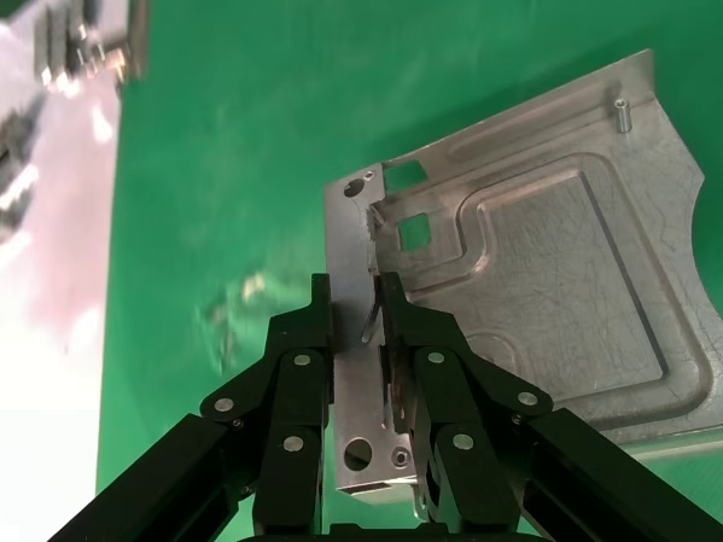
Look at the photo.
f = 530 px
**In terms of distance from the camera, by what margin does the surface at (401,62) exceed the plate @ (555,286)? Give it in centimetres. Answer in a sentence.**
The surface at (401,62) is farther by 7 cm.

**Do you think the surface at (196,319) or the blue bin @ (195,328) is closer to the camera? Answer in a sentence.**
I can't tell, because I don't see any blue bin.

